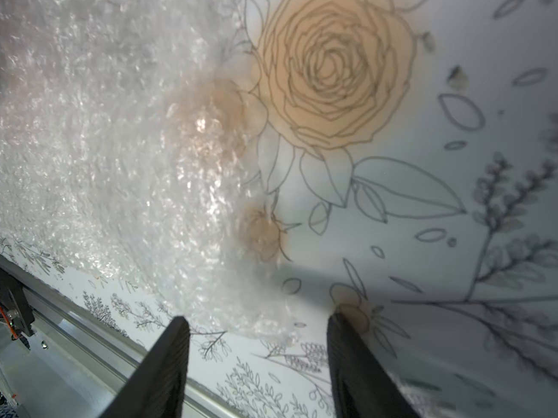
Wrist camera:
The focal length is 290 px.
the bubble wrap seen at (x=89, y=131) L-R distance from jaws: left by 7.9 cm
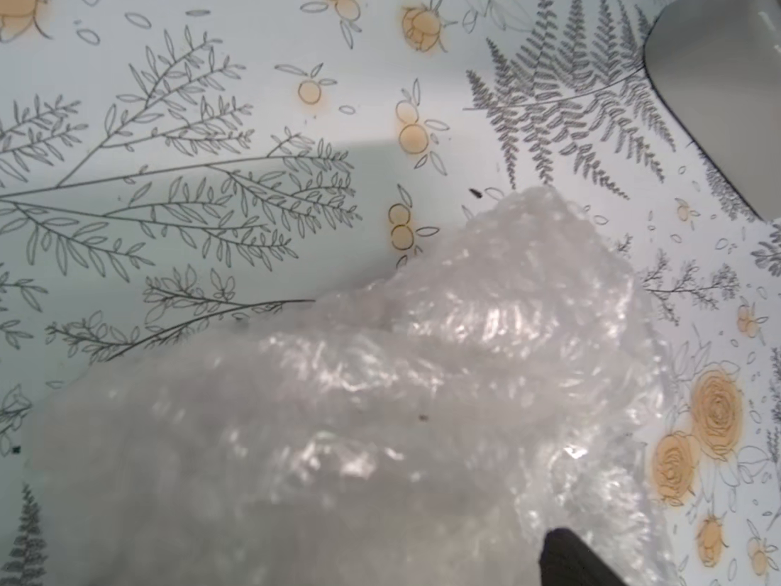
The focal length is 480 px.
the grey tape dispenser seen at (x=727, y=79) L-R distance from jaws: right by 17.5 cm
